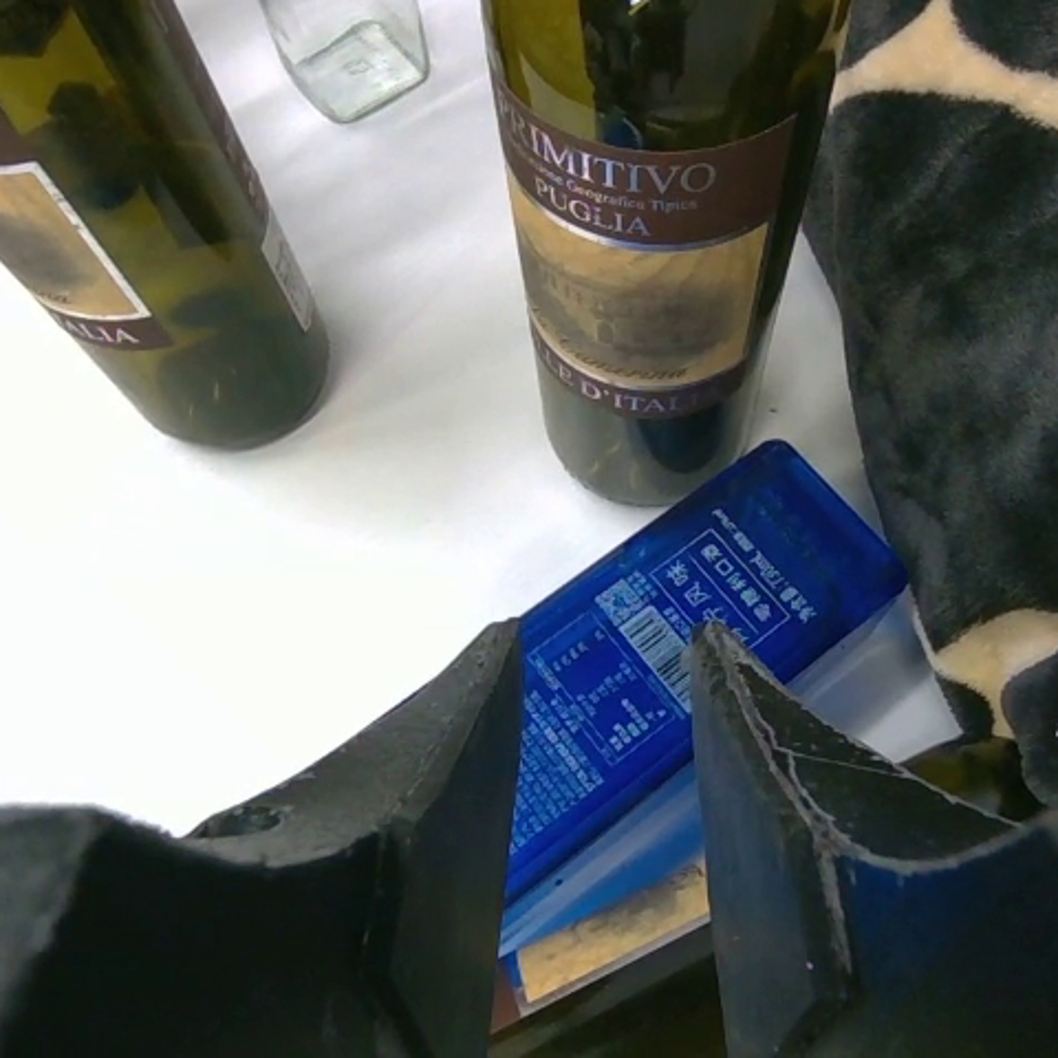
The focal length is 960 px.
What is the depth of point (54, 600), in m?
0.33
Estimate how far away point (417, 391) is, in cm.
36.1
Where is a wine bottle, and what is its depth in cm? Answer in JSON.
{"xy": [45, 104], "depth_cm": 20.9}
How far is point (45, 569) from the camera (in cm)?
33.3
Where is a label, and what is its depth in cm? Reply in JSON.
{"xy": [642, 221], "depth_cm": 20.1}
